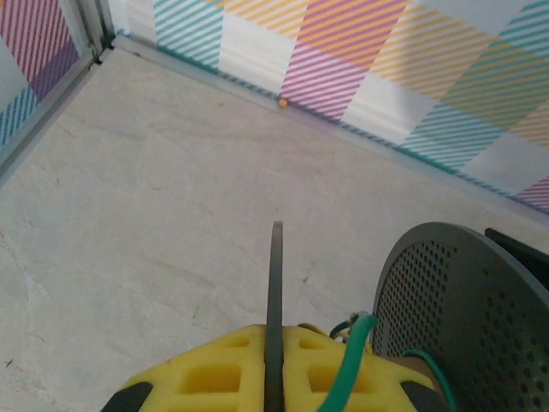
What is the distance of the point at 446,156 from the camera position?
0.470 m

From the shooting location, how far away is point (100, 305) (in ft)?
1.044

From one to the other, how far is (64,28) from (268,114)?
0.270m

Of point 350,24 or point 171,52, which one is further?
point 171,52

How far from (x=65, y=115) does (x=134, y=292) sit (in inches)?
8.43

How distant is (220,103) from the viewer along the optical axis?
17.23 inches

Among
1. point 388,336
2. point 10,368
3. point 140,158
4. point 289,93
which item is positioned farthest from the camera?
point 289,93

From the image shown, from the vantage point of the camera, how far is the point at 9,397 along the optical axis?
27.8cm

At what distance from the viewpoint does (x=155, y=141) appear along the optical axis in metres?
0.398

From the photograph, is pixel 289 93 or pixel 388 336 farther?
pixel 289 93

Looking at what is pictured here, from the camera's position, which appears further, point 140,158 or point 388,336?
point 140,158

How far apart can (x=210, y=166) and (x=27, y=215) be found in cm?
18.4

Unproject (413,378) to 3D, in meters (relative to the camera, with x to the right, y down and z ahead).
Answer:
(0.025, 0.031, 0.064)

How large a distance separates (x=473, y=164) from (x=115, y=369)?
47.2 cm

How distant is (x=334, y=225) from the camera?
400mm

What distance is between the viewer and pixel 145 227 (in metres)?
0.356

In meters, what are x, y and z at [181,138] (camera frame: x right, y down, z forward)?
(-0.106, -0.077, 0.407)

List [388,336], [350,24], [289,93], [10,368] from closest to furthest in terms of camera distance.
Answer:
[388,336]
[10,368]
[350,24]
[289,93]

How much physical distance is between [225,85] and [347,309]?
0.311 m

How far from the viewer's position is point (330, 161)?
0.436 metres

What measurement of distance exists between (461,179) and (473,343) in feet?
1.415

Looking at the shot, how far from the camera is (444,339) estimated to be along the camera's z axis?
125 millimetres

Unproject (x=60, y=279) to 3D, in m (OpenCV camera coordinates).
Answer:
(-0.195, 0.067, 0.320)
